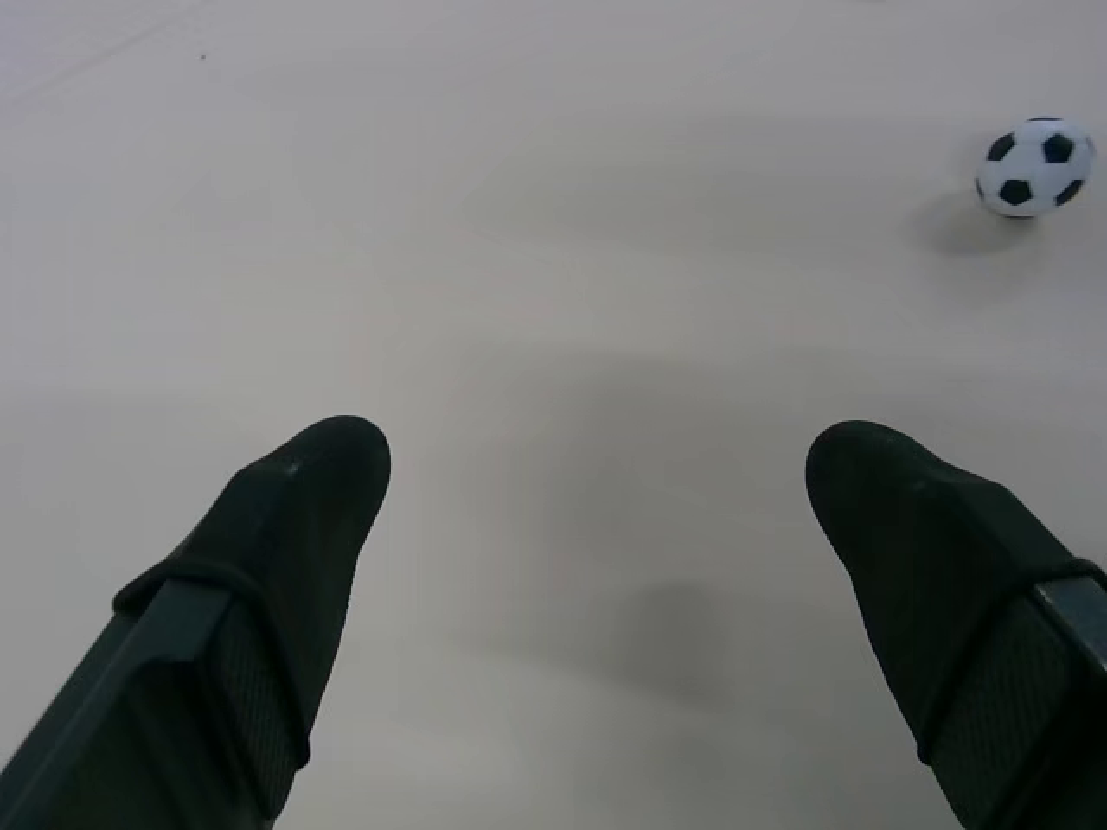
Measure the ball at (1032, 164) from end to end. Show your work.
True span ≈ 2.1 cm
Edges: (1011, 131), (1059, 207)
Span in the image = √((1059 - 1011)² + (207 - 131)²) = 90 px
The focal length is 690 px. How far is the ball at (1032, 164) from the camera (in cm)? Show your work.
Distance from the camera = focal length × true span / span in the image = 690 × 2.1 / 90 = 16.1 cm
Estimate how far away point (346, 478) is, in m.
0.088
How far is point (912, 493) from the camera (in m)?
0.077
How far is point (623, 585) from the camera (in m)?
0.115
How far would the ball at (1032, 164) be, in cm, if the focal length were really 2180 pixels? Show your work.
Distance from the camera = focal length × true span / span in the image = 2180 × 2.1 / 90 = 50.9 cm
